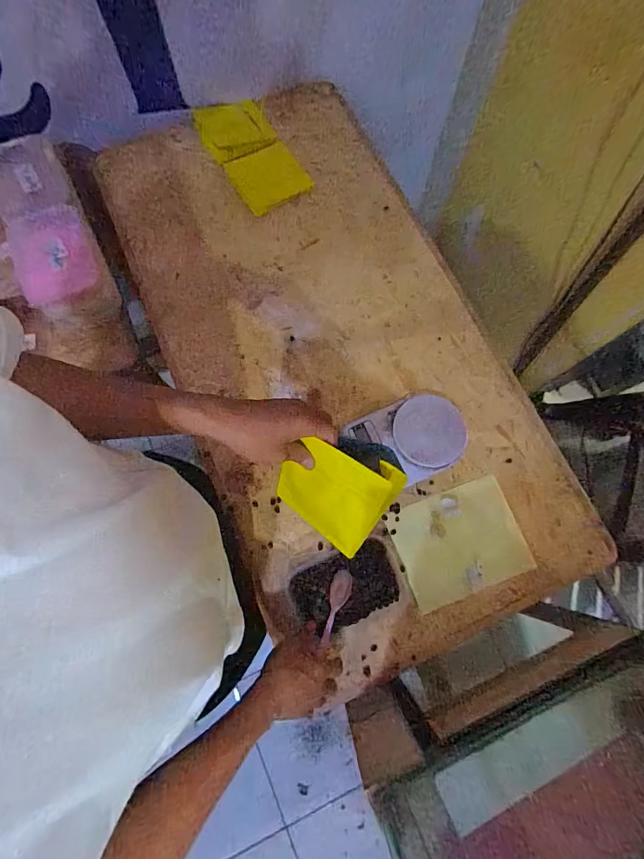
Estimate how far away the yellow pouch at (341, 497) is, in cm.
48.3
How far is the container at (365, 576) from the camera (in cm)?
61.9
